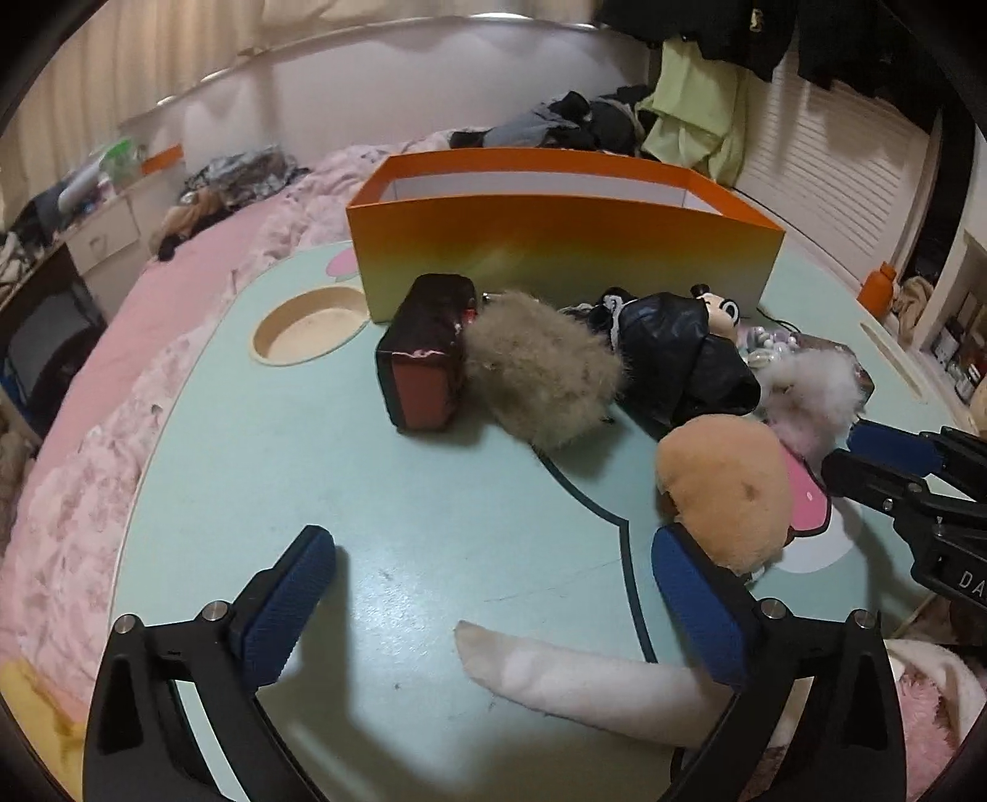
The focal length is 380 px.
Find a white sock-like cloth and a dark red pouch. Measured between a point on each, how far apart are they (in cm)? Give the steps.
White sock-like cloth: pixel (574, 677), depth: about 8.0 cm
Dark red pouch: pixel (425, 353), depth: about 11.5 cm
Offset across the image: about 9.6 cm
Depth offset = 11.5 - 8.0 = 3.5 cm
Straight-line distance = sqrt(offset across the image^2 + depth offset^2) = sqrt(9.6^2 + 3.5^2) = 10.2 cm
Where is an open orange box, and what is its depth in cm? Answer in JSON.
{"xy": [561, 241], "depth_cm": 16.2}
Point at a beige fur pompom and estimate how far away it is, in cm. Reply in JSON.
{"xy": [542, 376], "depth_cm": 11.3}
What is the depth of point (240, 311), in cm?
21.7
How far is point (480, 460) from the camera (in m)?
0.136
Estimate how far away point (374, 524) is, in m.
0.120
